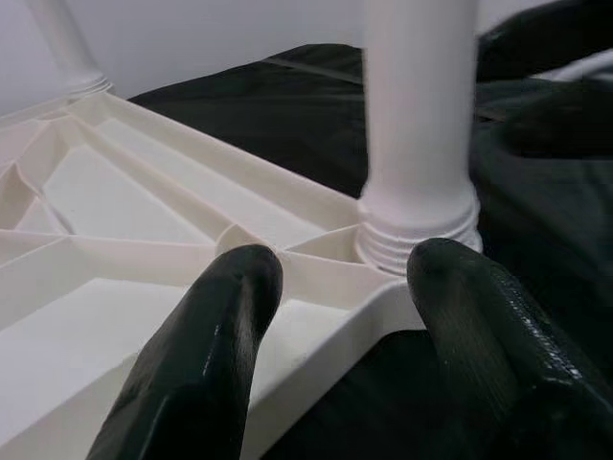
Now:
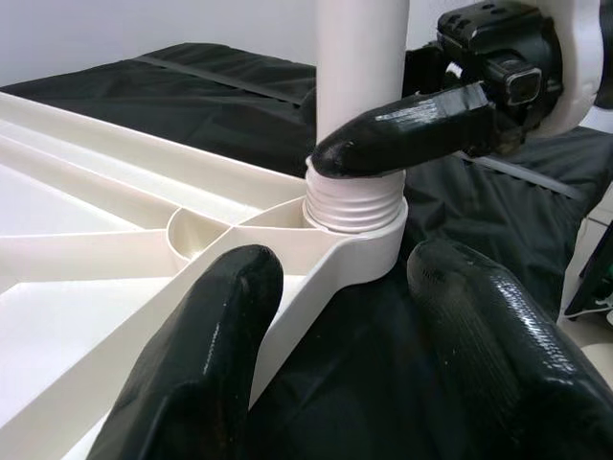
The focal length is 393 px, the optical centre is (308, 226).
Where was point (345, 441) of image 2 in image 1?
out of view
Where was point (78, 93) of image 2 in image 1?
[210, 93]
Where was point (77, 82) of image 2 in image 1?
[211, 84]
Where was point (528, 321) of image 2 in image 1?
on the gripper
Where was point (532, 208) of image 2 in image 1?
out of view
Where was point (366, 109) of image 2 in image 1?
moved
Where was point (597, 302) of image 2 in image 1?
out of view
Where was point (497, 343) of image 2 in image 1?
on the gripper
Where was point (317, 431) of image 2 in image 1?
out of view
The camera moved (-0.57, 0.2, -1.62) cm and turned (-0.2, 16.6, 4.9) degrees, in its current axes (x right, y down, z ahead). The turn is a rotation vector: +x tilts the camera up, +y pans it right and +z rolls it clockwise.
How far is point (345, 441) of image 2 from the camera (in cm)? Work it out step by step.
Same point in image 1: out of view, so can't triangulate
Depth by eye: about 14.5 cm
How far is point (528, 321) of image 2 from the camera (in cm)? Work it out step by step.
Same point in image 1: it moves with the camera, so can't triangulate
Depth by eye: about 6.2 cm
